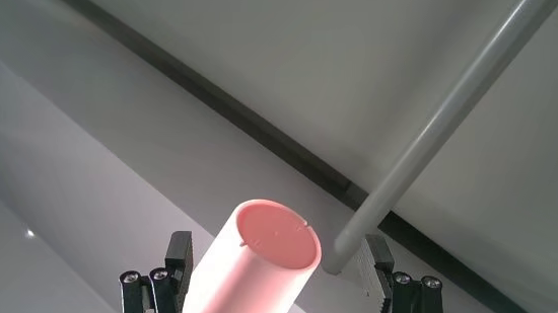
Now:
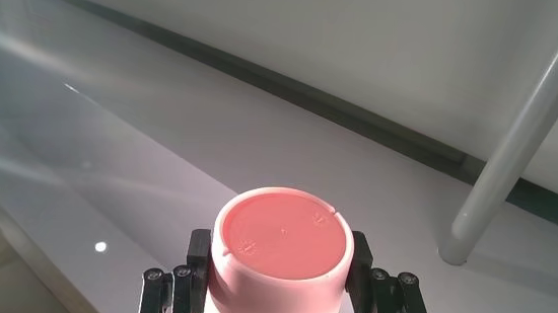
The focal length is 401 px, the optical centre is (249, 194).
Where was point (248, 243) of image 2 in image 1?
[256, 240]
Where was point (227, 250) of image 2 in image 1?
[243, 242]
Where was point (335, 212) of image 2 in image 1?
[307, 225]
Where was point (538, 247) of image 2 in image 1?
hidden
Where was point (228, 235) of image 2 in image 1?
[242, 230]
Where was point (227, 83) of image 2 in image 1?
[150, 73]
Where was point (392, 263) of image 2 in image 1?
hidden
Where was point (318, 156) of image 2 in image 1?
[229, 162]
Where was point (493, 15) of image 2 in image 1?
[392, 76]
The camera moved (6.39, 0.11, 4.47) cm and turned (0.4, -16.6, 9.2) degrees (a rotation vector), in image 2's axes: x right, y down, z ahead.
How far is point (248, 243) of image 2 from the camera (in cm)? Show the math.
Same point in image 1: (256, 240)
Lens distortion: small
Corrected for the turn = (256, 240) rotated by (-0.4, 16.6, -9.2) degrees = (384, 234)
Disparity in x = 384 - 248 = 136 px
Pixels from centre = 384 - 249 = 135 px
Depth = (focal length · move right - pixels from centre · move ahead) / disparity = (401 · 6.39 - 135 · 4.47) / 136 = (2562.39 - 603.45) / 136 = 1958.94 / 136 = 14.4 cm
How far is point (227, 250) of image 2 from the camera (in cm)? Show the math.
Same point in image 1: (243, 242)
Lens distortion: small
Corrected for the turn = (243, 242) rotated by (-0.4, 16.6, -9.2) degrees = (370, 238)
Disparity in x = 370 - 227 = 143 px
Pixels from centre = 370 - 249 = 121 px
Depth = (focal length · move right - pixels from centre · move ahead) / disparity = (401 · 6.39 - 121 · 4.47) / 143 = (2562.39 - 540.87) / 143 = 2021.52 / 143 = 14.1 cm
